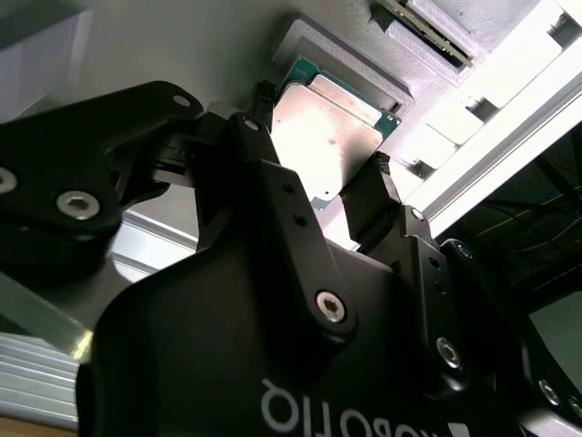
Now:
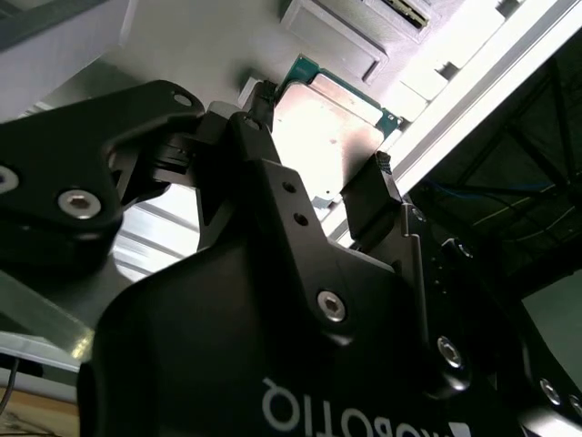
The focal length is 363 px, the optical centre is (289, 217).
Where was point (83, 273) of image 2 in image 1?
on the gripper
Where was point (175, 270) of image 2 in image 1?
on the gripper
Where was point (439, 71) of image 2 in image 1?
[471, 109]
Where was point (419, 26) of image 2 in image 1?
[459, 65]
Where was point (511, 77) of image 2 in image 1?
[563, 120]
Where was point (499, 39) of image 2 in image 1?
[553, 74]
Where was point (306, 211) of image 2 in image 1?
on the gripper
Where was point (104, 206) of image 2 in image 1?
on the gripper
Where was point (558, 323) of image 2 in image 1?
[567, 340]
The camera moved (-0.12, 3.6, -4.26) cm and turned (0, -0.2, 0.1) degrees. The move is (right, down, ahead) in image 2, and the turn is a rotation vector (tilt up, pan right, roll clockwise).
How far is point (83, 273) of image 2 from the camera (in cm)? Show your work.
In image 1: it moves with the camera, so can't triangulate
Depth ≈ 6.5 cm
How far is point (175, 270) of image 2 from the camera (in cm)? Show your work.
In image 1: it moves with the camera, so can't triangulate
Depth ≈ 6.9 cm
